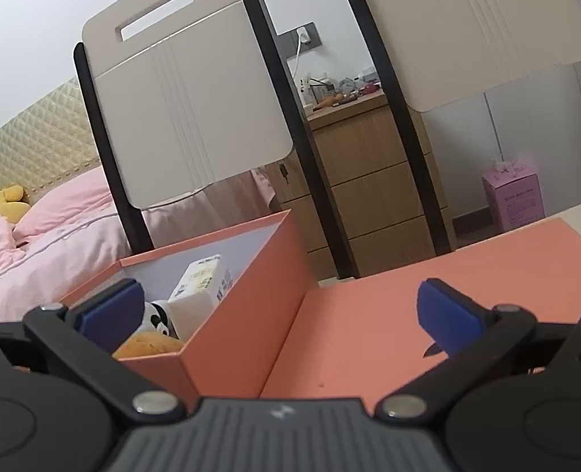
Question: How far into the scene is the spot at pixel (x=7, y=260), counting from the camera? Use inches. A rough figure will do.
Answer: The depth of the spot at pixel (x=7, y=260) is 31 in.

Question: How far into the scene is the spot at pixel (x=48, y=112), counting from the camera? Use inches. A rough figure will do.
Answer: The depth of the spot at pixel (x=48, y=112) is 57 in.

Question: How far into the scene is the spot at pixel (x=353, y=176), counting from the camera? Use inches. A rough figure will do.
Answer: The depth of the spot at pixel (x=353, y=176) is 40 in.

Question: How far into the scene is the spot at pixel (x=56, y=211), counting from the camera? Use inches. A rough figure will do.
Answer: The depth of the spot at pixel (x=56, y=211) is 44 in.

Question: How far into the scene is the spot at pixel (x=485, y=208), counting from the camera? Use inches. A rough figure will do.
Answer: The depth of the spot at pixel (x=485, y=208) is 53 in.

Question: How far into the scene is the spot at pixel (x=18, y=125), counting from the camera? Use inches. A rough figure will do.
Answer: The depth of the spot at pixel (x=18, y=125) is 60 in.

